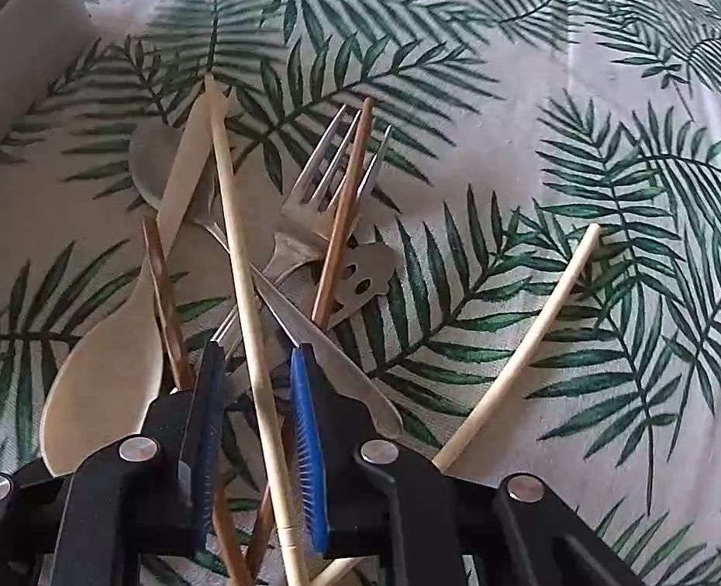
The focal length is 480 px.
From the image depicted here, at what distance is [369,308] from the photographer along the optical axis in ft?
0.52

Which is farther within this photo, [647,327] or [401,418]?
[647,327]

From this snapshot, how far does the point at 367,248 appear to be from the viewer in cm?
16.6

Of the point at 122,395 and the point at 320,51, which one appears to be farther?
the point at 320,51

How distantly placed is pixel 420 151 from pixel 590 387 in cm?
11.2

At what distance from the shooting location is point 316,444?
8.6cm

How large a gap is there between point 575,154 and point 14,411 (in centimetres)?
24.8

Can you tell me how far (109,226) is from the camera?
0.518 feet

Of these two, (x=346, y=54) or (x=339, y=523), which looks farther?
(x=346, y=54)

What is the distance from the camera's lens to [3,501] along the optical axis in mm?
54

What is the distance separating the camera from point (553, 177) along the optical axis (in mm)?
189

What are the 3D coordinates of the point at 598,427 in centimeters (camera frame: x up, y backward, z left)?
(-4.9, -15.4, -8.8)

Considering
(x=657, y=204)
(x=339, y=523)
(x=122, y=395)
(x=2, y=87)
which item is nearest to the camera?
(x=339, y=523)

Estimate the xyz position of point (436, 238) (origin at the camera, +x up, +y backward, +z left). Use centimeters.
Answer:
(1.9, -17.1, -2.8)

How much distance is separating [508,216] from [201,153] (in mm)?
120

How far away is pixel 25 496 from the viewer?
0.06m

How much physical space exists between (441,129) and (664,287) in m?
0.12

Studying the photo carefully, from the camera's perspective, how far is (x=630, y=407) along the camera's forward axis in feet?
0.52

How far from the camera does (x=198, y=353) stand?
5.77 inches

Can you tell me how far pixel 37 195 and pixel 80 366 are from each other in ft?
0.28

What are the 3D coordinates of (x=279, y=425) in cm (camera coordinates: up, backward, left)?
(-4.0, -13.7, 2.3)

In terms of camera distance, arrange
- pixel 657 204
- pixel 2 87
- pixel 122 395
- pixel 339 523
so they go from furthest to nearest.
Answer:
pixel 657 204 → pixel 2 87 → pixel 122 395 → pixel 339 523

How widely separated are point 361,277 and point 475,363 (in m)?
0.05
